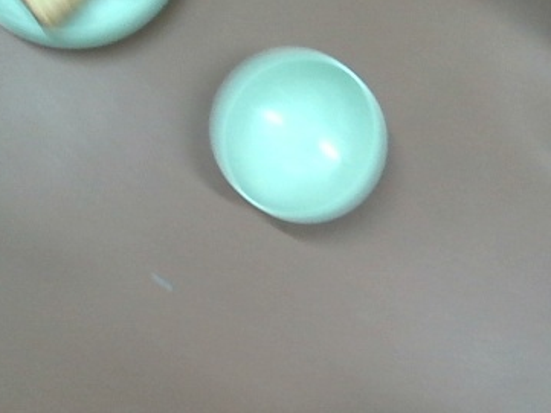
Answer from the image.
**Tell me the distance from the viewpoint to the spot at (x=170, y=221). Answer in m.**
0.528 m

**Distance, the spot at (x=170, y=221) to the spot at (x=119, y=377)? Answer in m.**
0.145 m

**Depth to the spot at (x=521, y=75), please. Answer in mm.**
557 mm

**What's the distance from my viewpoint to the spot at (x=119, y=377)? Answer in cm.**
51.2 cm

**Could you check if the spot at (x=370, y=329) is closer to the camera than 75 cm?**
Yes

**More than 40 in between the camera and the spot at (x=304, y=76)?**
No

